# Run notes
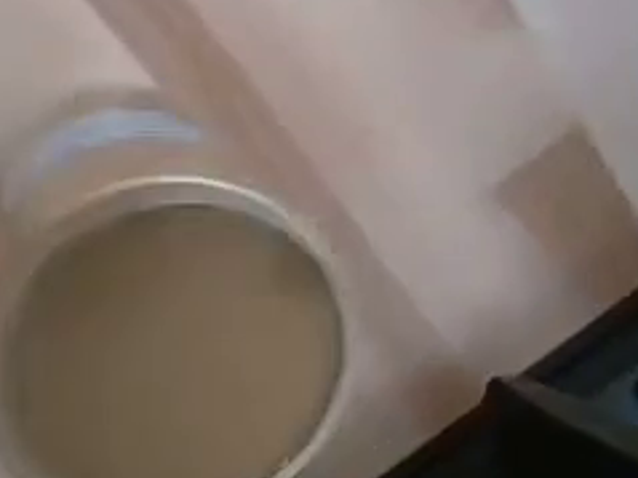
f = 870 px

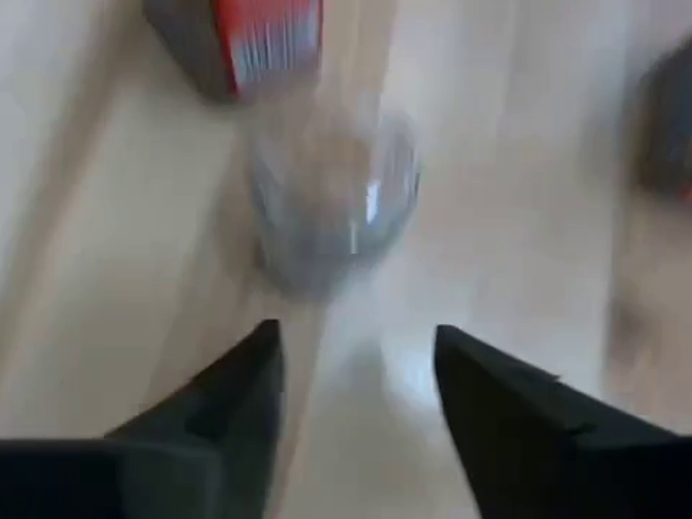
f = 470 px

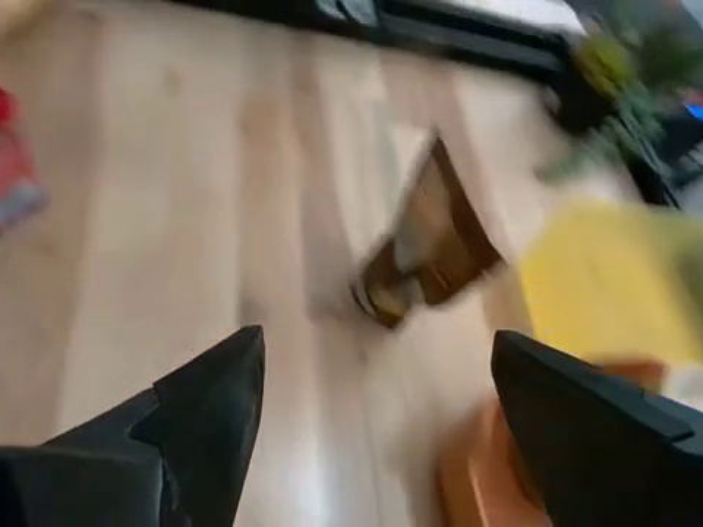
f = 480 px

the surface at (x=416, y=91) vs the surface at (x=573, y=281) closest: The surface at (x=573, y=281)
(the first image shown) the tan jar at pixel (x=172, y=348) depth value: 13 centimetres
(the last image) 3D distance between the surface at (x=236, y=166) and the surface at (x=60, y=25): 18 centimetres
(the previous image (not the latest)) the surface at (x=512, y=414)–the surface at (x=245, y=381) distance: 4 centimetres
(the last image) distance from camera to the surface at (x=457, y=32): 51 centimetres
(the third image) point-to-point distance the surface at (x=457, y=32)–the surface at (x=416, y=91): 11 centimetres
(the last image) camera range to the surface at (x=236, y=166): 34 centimetres
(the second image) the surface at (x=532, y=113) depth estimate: 17 centimetres
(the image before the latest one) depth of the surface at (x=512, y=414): 7 centimetres
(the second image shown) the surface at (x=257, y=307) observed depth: 14 centimetres
